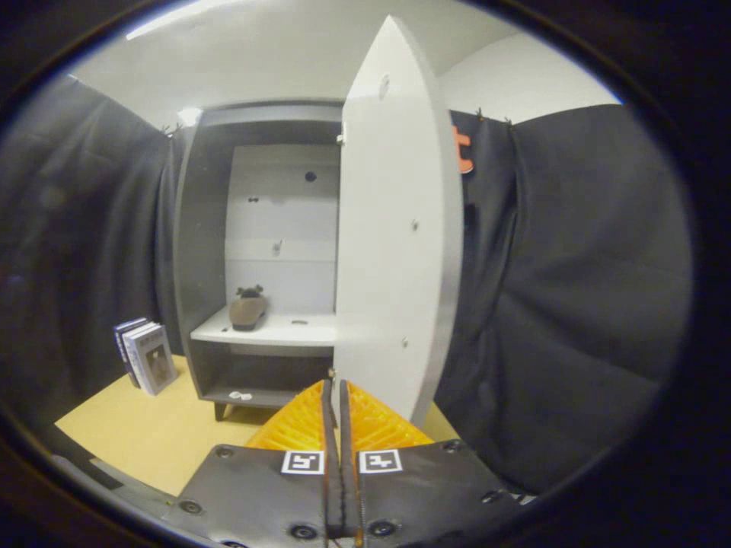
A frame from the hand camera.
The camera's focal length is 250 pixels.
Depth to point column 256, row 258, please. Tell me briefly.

The depth is 69.6 cm.

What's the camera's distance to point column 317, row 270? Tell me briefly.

Maybe 74.0 cm.

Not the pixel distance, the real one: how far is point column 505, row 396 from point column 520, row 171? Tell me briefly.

About 103.6 cm.

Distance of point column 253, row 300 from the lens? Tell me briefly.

50.7 cm.

